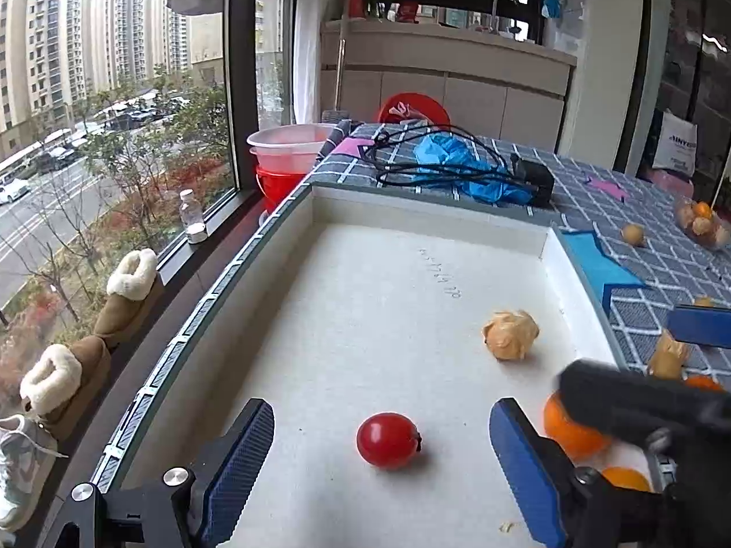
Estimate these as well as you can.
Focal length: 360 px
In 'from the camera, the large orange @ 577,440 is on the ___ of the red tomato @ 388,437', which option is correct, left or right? right
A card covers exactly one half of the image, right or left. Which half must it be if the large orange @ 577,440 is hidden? right
